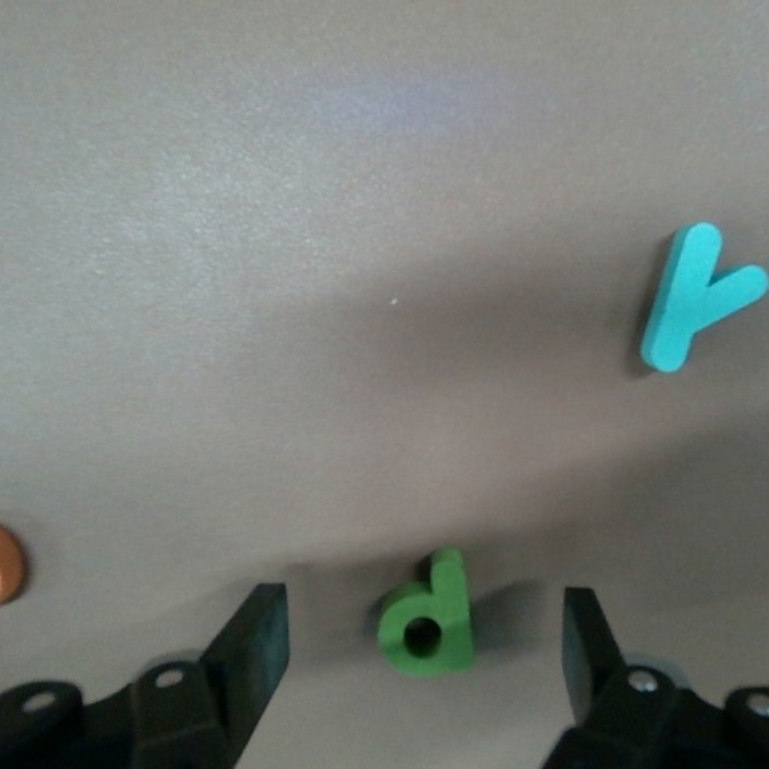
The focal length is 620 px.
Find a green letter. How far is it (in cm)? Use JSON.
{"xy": [428, 611], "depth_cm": 15.8}
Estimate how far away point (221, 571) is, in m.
0.16
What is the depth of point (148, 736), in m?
0.10
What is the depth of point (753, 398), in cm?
15.7
